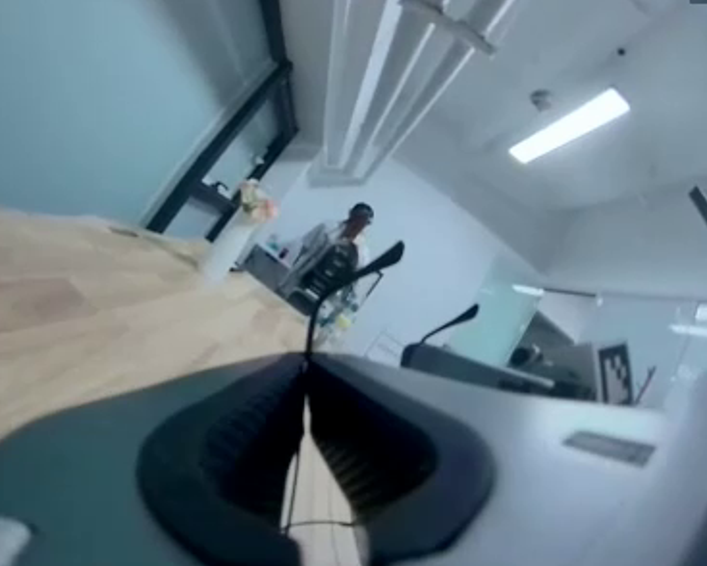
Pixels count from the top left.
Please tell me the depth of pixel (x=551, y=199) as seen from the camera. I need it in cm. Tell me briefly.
Roughly 372 centimeters from the viewpoint.
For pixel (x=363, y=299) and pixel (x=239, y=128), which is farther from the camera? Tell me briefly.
Pixel (x=363, y=299).
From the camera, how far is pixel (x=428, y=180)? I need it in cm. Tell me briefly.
367 centimeters.
